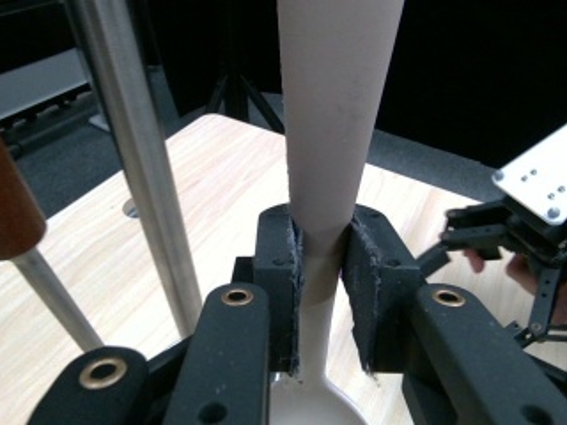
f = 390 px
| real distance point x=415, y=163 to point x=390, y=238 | 155.2 cm. |
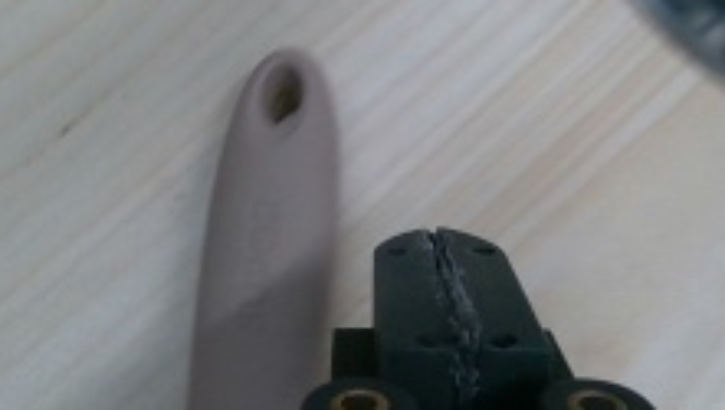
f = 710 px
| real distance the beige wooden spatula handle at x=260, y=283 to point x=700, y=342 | 8.4 cm. |
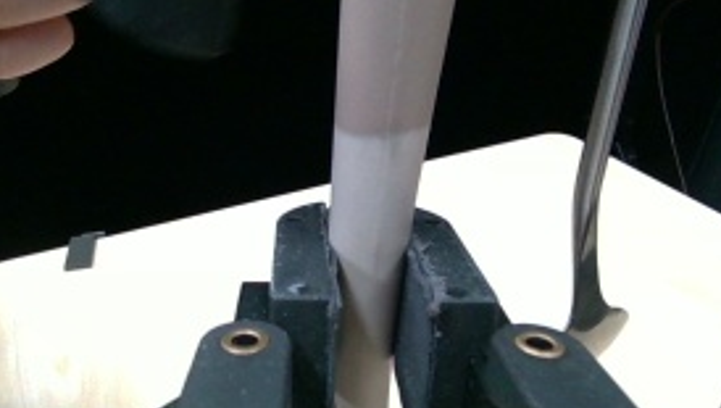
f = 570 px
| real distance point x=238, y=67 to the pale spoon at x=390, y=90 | 104.7 cm. |
